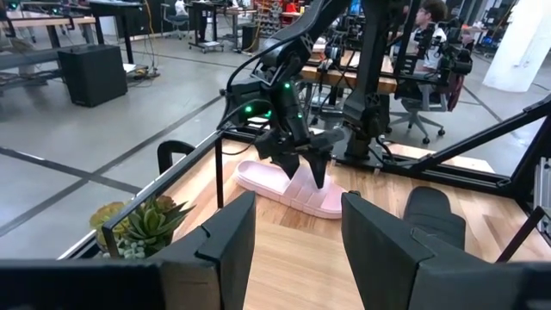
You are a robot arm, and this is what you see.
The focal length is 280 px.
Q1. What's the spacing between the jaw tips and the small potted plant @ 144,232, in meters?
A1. I estimate 0.320 m.

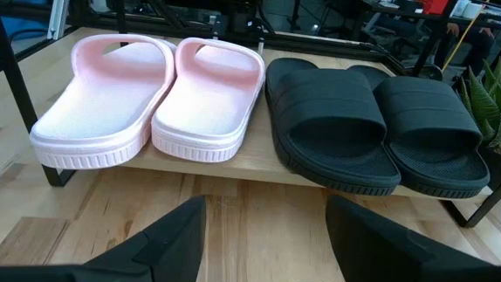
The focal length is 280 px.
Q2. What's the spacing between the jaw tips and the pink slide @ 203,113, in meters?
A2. I estimate 0.167 m.

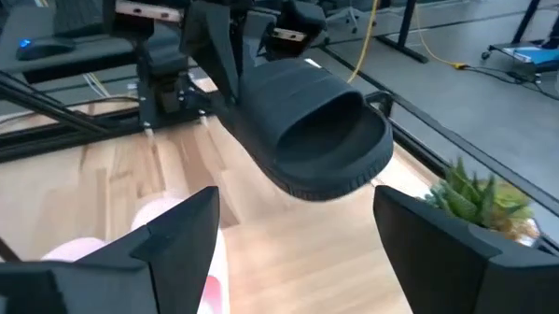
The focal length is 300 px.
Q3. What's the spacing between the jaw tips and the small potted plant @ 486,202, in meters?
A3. I estimate 0.298 m.

